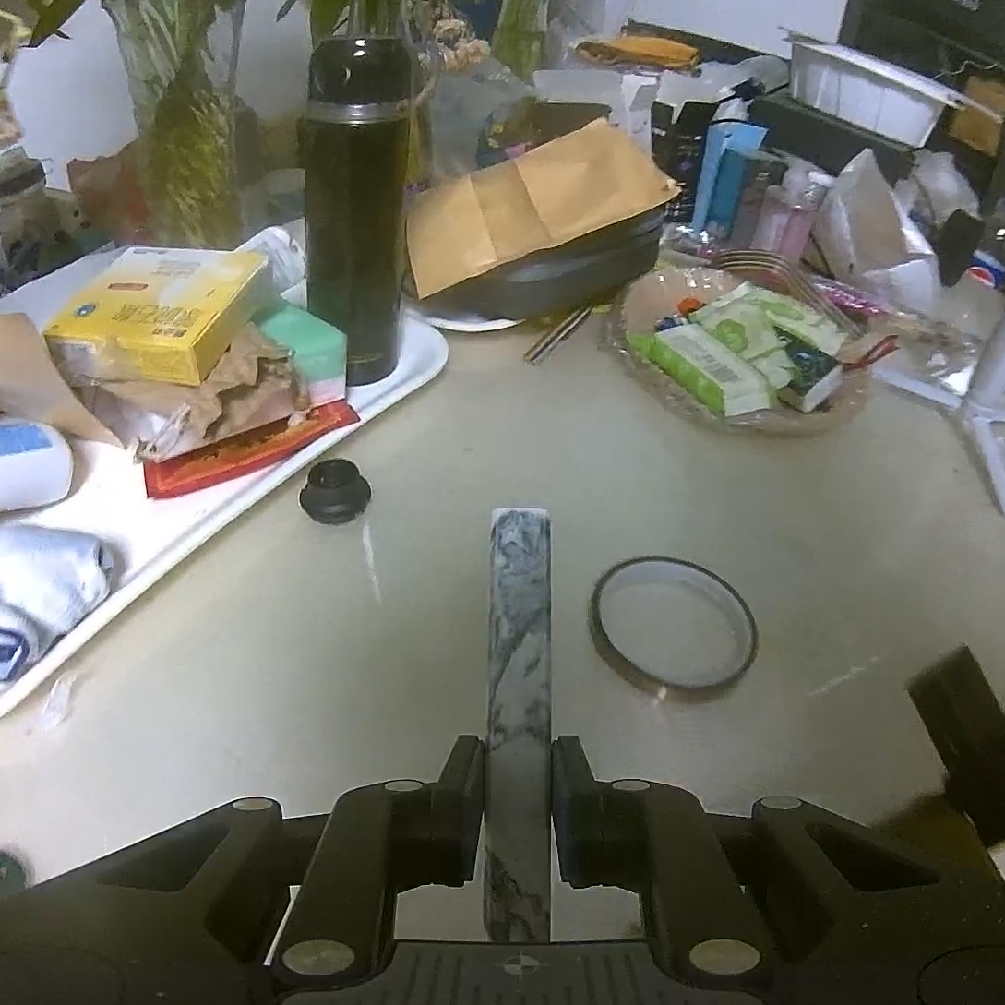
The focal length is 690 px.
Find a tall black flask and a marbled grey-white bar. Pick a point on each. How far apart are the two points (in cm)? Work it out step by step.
Tall black flask: pixel (358, 108), depth: about 30.6 cm
Marbled grey-white bar: pixel (517, 766), depth: about 13.5 cm
Gap in the image plane: about 32.0 cm
Depth gap = 30.6 - 13.5 = 17.1 cm
Total distance = sqrt(gap in the image plane^2 + depth gap^2) = sqrt(32.0^2 + 17.1^2) = 36.3 cm
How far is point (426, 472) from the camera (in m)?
0.408
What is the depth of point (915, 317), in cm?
59.4
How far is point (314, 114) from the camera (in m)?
0.310
